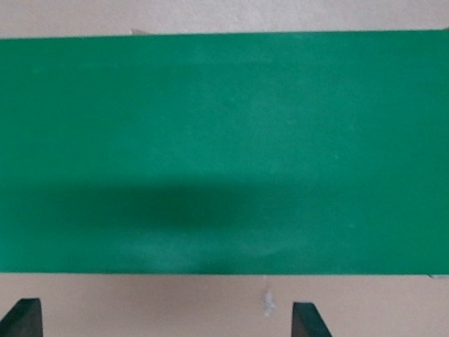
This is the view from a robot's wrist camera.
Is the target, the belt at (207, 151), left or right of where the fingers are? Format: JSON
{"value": "right"}
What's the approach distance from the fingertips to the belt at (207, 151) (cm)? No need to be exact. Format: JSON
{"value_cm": 10}
